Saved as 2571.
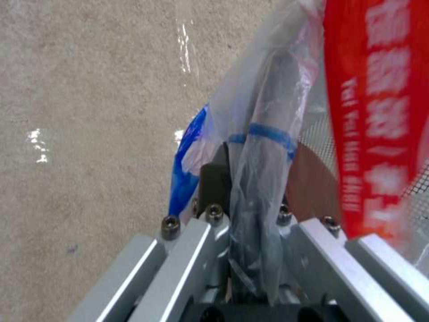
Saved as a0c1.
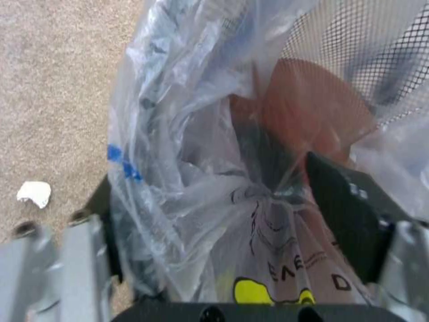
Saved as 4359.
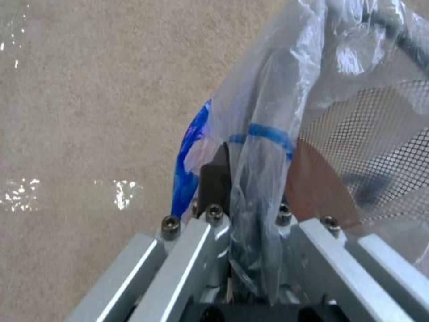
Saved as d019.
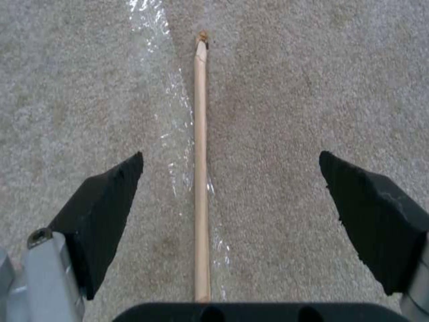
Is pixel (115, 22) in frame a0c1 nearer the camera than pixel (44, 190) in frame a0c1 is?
no
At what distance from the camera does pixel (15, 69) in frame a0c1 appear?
Close to 12.8 in.
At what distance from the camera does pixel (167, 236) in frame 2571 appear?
Pixel (167, 236) in frame 2571 sits about 3.5 in away.
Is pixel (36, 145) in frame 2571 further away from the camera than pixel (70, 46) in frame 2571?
no
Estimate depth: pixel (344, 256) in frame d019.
It's 9.6 in away.
